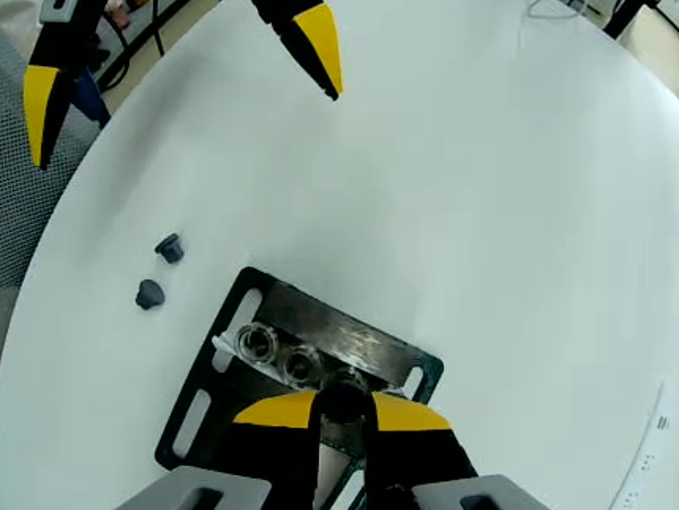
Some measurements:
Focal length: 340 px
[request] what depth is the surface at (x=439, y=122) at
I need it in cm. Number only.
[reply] 23.7
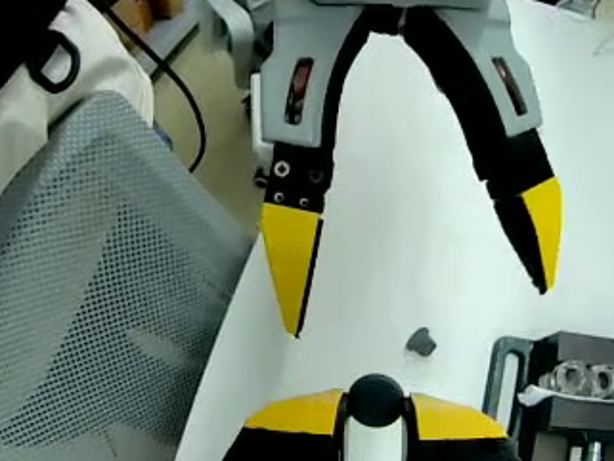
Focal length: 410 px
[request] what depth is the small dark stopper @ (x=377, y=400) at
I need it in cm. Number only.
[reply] 12.1
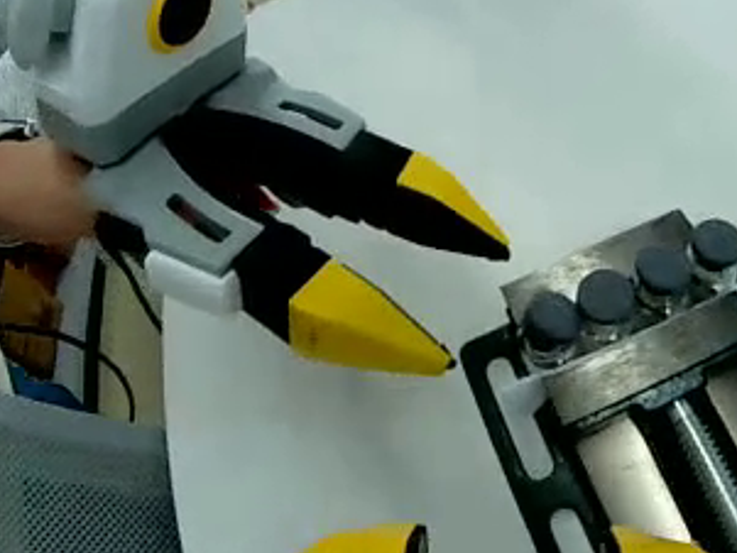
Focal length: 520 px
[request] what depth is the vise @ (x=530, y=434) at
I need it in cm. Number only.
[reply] 20.2
